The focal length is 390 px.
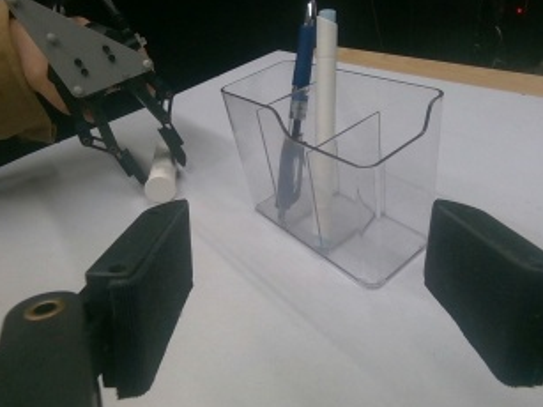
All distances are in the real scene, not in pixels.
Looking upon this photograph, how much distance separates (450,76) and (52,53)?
17.26 inches

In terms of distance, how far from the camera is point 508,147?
315mm

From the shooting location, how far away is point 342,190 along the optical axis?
0.197m

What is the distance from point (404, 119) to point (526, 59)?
198.3 centimetres

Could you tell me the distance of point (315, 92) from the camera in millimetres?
252

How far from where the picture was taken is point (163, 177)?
0.338 metres

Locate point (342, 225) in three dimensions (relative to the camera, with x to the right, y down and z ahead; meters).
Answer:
(0.039, 0.012, 0.214)

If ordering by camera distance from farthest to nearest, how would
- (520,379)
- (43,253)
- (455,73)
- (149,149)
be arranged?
(455,73) → (149,149) → (43,253) → (520,379)

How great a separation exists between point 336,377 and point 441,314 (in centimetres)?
6.7

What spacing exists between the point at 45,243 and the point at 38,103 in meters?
0.131

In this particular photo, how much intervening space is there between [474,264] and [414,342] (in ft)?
0.431

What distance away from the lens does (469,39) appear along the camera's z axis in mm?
1436

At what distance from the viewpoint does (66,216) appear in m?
0.355

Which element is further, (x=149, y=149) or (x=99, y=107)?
(x=149, y=149)

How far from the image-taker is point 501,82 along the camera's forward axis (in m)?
0.447

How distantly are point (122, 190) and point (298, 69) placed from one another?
0.218 metres

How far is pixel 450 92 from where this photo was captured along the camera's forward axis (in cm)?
41.3

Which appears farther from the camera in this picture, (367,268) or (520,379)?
(367,268)

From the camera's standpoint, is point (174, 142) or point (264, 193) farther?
point (174, 142)

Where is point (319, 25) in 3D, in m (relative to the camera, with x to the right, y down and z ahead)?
(0.029, -0.109, 0.234)

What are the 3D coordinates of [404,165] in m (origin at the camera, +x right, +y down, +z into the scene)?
(0.066, -0.019, 0.190)

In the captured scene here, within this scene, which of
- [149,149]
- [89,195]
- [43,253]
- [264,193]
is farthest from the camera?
[149,149]

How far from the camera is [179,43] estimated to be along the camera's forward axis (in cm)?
84.6
